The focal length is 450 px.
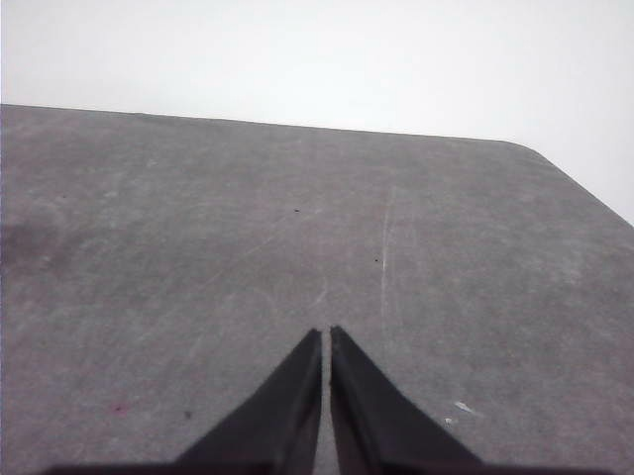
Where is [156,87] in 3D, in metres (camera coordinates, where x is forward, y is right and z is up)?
(0.668, -0.251, 0.221)

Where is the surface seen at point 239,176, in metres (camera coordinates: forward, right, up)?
(0.517, -0.100, 0.069)

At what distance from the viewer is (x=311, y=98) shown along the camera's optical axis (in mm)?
680

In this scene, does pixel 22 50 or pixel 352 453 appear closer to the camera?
pixel 352 453

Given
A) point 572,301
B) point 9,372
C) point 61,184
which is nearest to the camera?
point 9,372

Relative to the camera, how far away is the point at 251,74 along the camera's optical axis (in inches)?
26.04

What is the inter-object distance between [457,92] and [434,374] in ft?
1.69

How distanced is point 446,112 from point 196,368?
56.7 cm

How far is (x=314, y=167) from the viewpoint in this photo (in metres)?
0.56

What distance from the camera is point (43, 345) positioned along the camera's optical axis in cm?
27.4

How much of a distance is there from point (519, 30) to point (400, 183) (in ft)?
1.00

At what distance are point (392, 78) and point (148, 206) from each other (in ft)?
1.35

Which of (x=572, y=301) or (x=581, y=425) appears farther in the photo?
(x=572, y=301)

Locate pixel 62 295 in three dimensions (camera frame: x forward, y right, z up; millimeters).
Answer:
(315, -184, -41)

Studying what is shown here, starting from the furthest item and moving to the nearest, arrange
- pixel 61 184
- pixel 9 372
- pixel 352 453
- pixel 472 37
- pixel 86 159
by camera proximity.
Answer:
pixel 472 37 → pixel 86 159 → pixel 61 184 → pixel 9 372 → pixel 352 453

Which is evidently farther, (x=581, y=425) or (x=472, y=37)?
(x=472, y=37)

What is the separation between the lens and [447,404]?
26.3 centimetres

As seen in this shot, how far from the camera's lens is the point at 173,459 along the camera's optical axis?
0.22 meters

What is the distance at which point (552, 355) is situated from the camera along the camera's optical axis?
1.006ft

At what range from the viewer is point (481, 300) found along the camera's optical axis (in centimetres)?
35.3

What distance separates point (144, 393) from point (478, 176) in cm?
48.3

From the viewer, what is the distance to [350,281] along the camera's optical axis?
35.9 cm

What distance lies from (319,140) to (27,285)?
1.424ft
